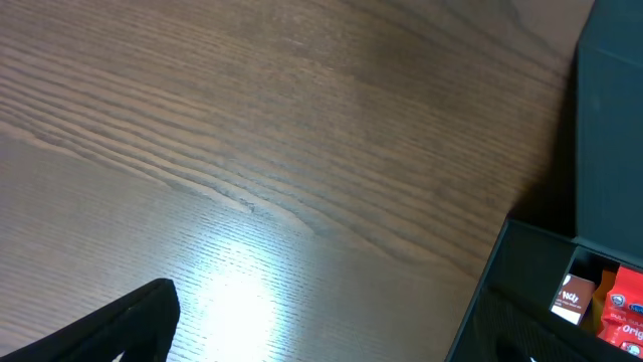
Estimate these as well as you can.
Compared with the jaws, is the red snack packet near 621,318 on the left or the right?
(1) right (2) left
1
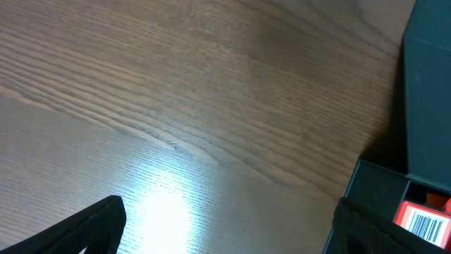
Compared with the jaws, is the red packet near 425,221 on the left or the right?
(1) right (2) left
1
